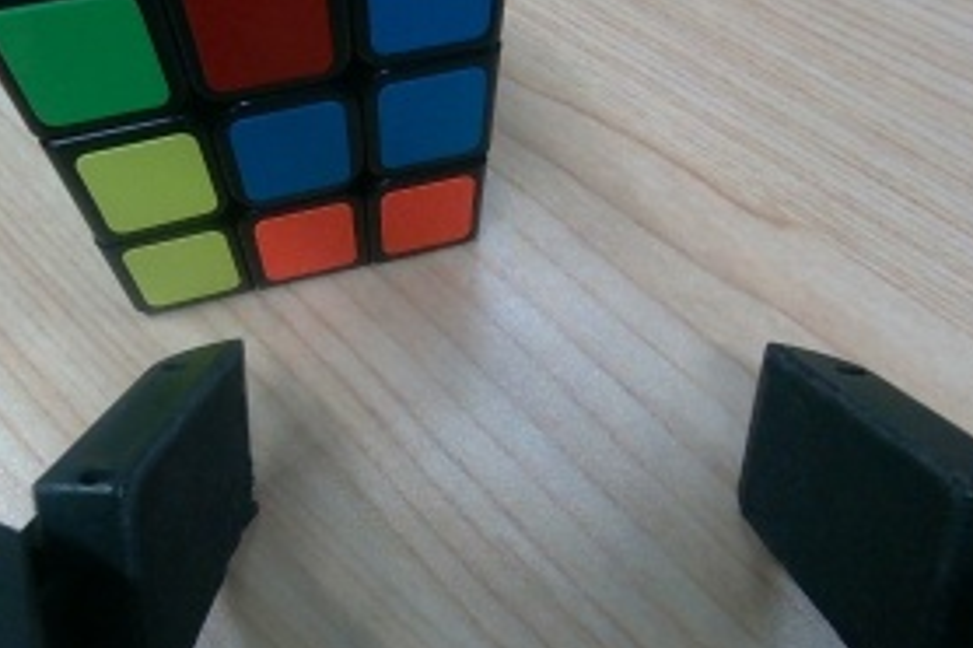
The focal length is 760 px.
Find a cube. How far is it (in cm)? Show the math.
Position in the image: (246, 106)
Opposite edges: (29, 126), (488, 126)
Size in pixels = 488 - 29 = 459 px
Real size ≈ 5.4 cm
Depth = focal length · real size / size in pixels = 760 · 5.4 / 459 = 8.9 cm
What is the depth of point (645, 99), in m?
0.14
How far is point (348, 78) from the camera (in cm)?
9.2
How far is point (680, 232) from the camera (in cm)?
12.6
